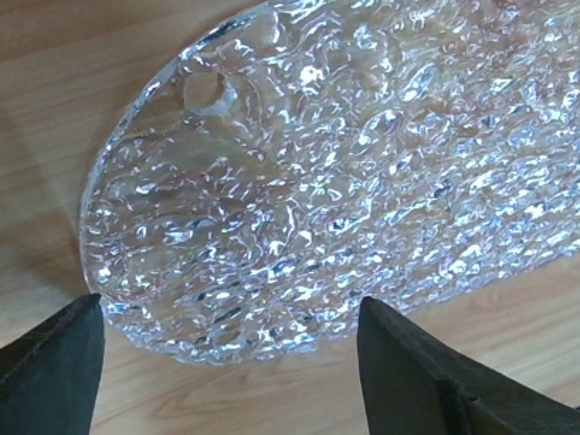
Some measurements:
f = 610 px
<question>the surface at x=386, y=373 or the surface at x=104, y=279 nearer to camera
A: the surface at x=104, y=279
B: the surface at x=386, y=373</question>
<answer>B</answer>
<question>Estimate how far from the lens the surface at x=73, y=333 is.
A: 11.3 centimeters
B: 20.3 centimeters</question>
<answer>A</answer>
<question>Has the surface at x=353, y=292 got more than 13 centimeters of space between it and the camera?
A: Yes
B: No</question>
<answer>A</answer>
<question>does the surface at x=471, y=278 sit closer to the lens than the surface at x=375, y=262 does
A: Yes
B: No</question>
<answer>B</answer>
